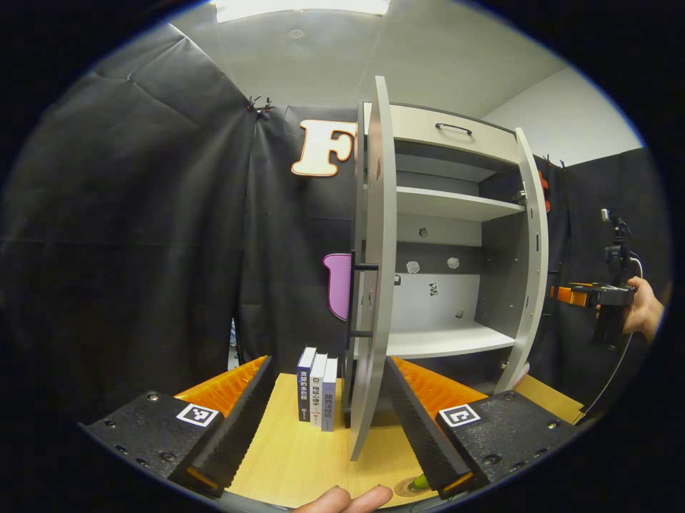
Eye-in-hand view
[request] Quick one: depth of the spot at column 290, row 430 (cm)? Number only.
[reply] 46.7
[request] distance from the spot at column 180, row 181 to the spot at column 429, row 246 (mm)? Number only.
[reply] 780
